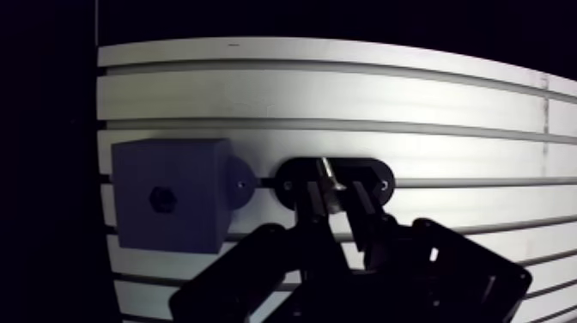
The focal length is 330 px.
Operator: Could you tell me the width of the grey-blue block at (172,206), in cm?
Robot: about 7.6 cm
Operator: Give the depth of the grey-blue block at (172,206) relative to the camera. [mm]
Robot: about 211 mm
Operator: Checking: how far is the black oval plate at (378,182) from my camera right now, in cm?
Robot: about 26.8 cm
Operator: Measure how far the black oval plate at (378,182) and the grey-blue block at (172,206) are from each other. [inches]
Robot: about 6.5 in
